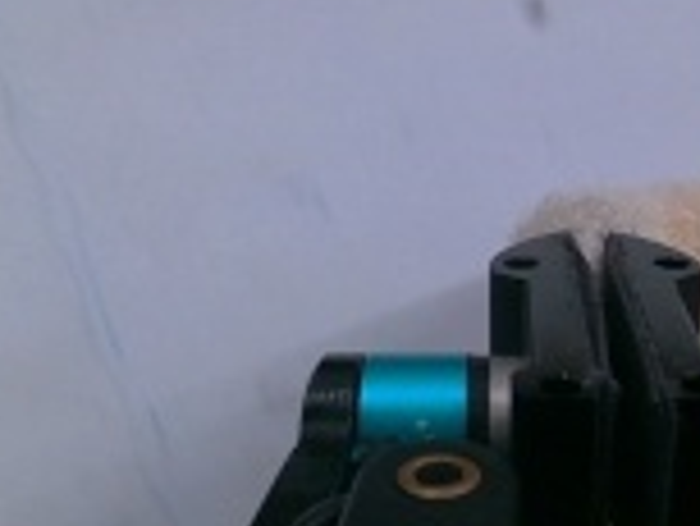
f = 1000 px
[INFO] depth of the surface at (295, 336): 15.0 cm
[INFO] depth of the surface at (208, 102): 17.4 cm
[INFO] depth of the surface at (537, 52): 17.9 cm
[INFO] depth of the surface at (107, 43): 18.2 cm
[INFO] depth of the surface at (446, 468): 7.4 cm
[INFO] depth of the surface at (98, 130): 17.2 cm
